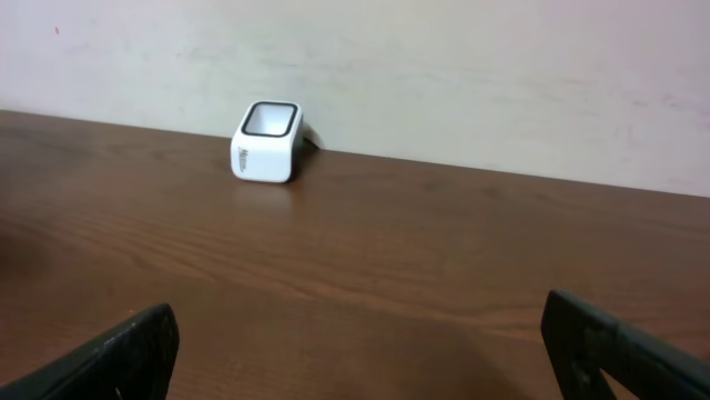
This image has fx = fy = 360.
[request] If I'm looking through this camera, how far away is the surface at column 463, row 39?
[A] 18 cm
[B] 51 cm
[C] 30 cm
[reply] [B]
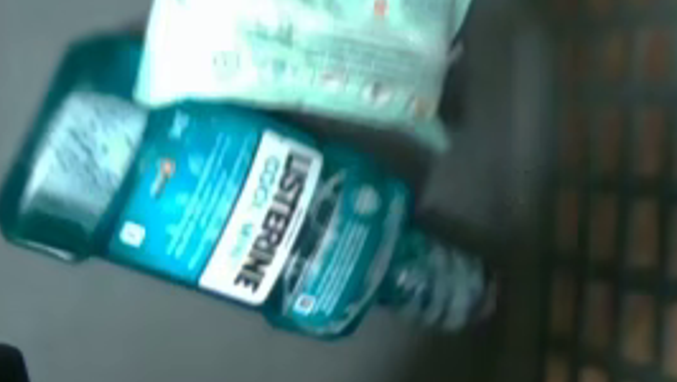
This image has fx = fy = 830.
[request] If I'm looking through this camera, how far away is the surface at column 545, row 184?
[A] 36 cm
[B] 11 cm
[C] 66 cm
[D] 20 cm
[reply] [A]
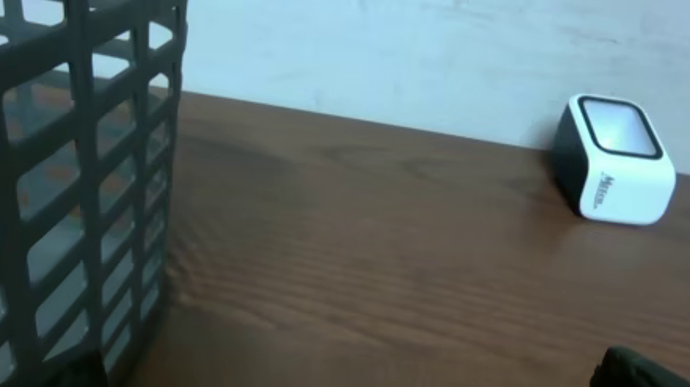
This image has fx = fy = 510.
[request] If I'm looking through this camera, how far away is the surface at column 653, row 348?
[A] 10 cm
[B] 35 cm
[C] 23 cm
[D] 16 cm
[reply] [B]
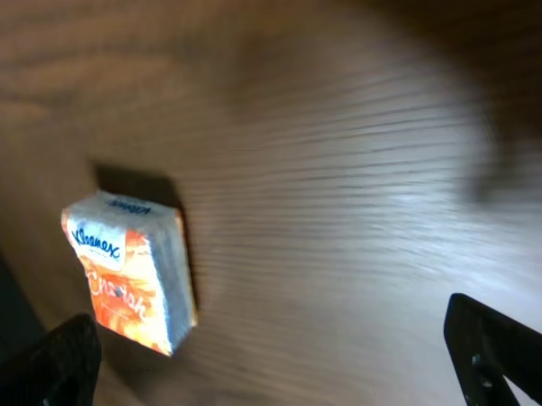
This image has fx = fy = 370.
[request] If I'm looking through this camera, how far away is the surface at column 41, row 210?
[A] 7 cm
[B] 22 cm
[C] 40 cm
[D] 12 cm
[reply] [B]
